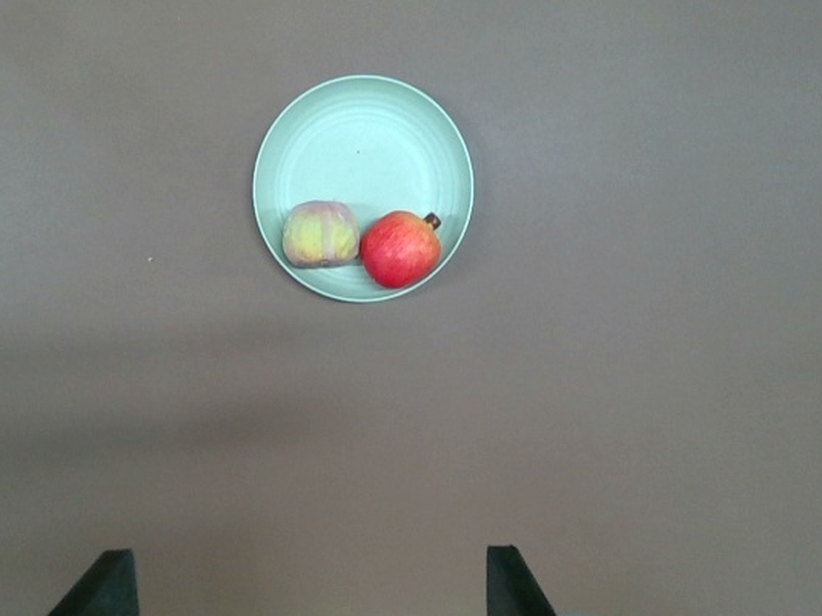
Operator: Not the length, the width: how wide is the red fruit? In inches, please.
Robot: 3.1 inches
Operator: Tell me the width of the green plate in the real world. In inches, please.
Robot: 8.9 inches
